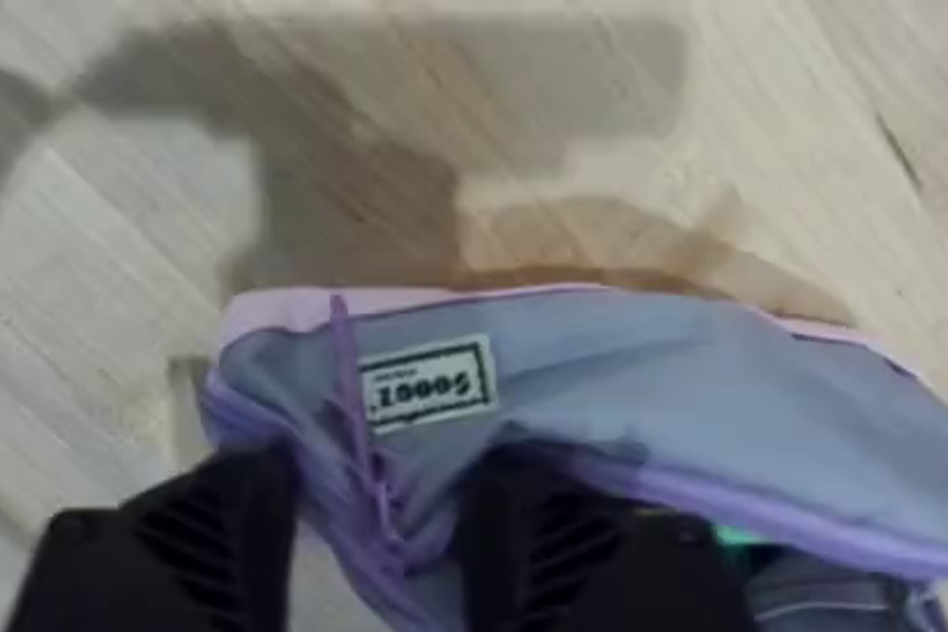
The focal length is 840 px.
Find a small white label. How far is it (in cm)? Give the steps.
Position in the image: (423, 386)
Endpoints: (362, 396), (491, 370)
Size in the image = √((491 - 362)² + (396 - 370)²) = 132 px
Physical size ≈ 3.3 cm
Depth = focal length · physical size / size in the image = 840 · 3.3 / 132 = 21.0 cm
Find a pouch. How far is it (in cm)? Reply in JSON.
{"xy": [713, 439], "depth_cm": 19.7}
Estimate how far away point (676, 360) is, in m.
0.21
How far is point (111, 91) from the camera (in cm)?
22.9
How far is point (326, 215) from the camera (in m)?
0.25
